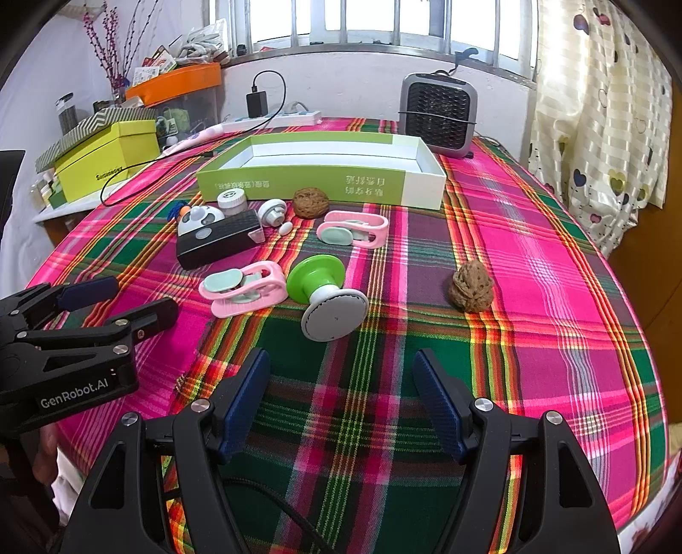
<question>is the spot at column 486, row 350 closer than 10 centimetres to the camera</question>
<answer>nope</answer>
<question>Camera-to-spot at column 206, row 436 range (cm)? Just the number.</question>
<answer>6.2</answer>
<question>Given the spot at column 336, row 283 and the spot at column 440, row 215, return the one closer to the camera.</question>
<answer>spot at column 336, row 283</answer>
<question>I need to know which is nearer the camera, the spot at column 489, row 249 or the spot at column 128, row 348.</question>
<answer>spot at column 128, row 348</answer>
<question>Depth estimate for the spot at column 556, row 379, please. Use cm. Just the number.</question>
<answer>10.6</answer>
<question>Find the real distance, not the image one, between the spot at column 128, row 348 and the spot at column 556, row 379. Use cm. Just the number.</question>
<answer>21.5</answer>
